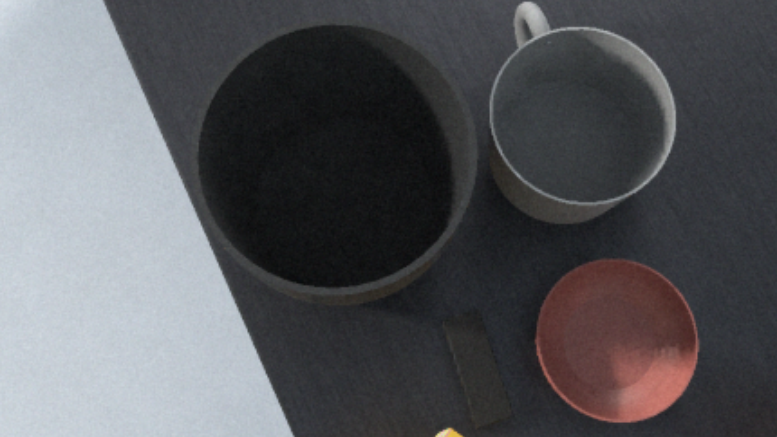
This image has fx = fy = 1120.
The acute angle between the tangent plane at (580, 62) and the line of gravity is 4°.
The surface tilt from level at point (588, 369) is 1°.
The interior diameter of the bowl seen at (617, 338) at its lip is 82mm.
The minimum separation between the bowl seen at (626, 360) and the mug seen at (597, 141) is 24mm.
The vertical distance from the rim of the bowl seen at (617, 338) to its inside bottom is 23mm.
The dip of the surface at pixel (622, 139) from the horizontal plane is 1°.
